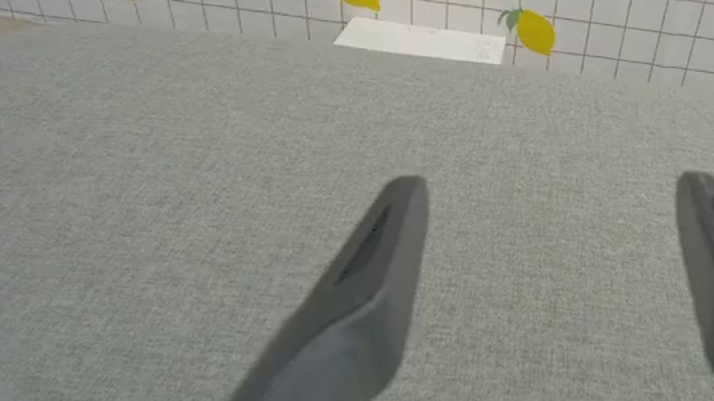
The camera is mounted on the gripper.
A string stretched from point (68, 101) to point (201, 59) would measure 7.3 centimetres.
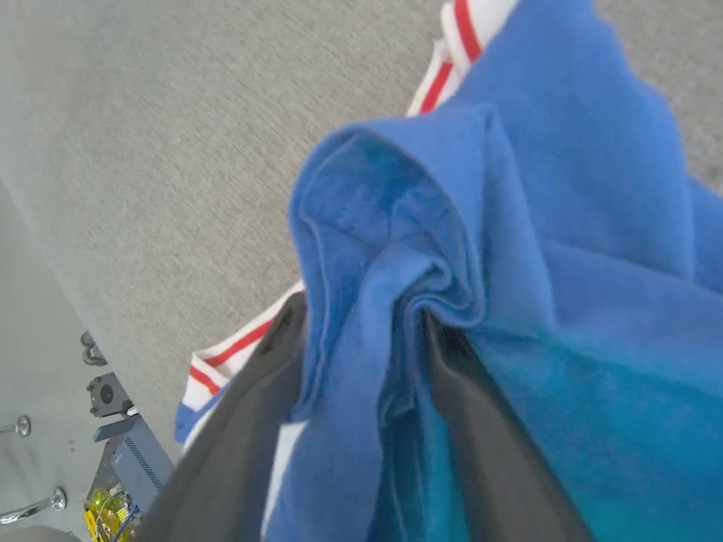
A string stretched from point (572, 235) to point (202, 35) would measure 16.5 centimetres.
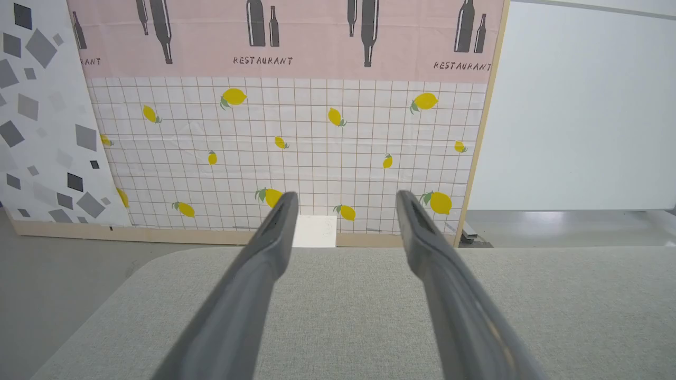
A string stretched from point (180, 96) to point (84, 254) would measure 76.6 centimetres.
